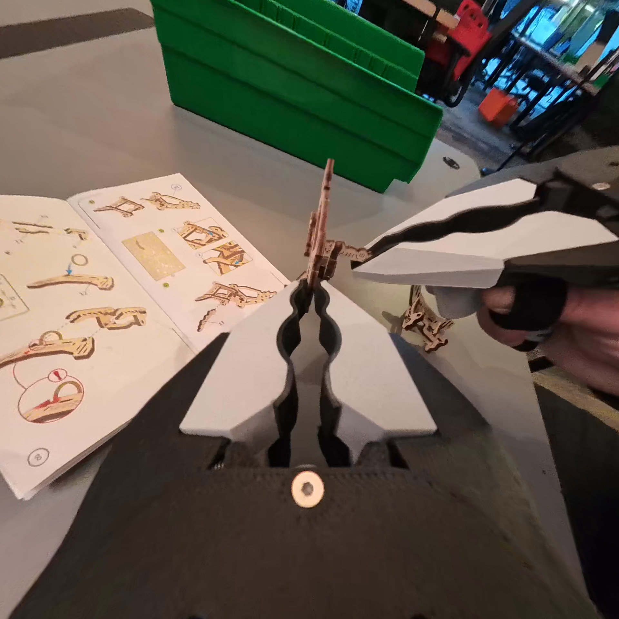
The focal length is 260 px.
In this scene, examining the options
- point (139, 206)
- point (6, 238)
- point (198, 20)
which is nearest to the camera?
point (6, 238)

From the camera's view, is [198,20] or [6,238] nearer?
[6,238]

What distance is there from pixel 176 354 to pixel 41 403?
0.057m

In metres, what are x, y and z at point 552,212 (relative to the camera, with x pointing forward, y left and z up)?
(0.116, -0.109, 0.044)

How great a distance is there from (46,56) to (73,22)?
100 mm

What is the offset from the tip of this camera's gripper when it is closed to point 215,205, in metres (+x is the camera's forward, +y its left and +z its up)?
(0.079, 0.083, 0.077)

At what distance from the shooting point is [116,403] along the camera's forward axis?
122 millimetres

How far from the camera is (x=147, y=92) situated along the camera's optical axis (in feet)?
0.929

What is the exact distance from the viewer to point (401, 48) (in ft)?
1.174

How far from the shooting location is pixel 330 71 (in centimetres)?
23.4

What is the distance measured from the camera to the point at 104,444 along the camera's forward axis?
0.125 m

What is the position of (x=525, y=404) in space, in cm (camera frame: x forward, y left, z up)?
(22.6, -18.9, -8.3)

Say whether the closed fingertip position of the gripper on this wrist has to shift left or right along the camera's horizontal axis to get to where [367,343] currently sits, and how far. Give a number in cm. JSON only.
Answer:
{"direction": "right", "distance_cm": 2.0}

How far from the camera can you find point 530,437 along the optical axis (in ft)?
0.687

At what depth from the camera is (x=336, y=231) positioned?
266 mm

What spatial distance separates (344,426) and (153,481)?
0.146ft

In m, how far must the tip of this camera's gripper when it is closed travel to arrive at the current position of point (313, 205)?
0.156

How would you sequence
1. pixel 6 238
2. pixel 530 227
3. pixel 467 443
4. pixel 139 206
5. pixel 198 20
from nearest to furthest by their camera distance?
pixel 467 443 < pixel 530 227 < pixel 6 238 < pixel 139 206 < pixel 198 20

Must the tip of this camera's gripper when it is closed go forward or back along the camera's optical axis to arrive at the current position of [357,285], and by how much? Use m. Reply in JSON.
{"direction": "forward", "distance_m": 0.084}

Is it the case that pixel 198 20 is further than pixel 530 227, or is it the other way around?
pixel 198 20

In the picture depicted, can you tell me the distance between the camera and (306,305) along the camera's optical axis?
134mm

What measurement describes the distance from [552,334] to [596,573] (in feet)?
0.530

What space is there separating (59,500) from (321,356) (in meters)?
0.147

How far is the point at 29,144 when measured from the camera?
0.200 meters

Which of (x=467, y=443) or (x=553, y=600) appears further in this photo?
(x=467, y=443)

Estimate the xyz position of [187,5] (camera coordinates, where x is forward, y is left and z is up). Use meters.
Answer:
(0.216, 0.102, 0.253)

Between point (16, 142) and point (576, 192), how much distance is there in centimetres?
36.5
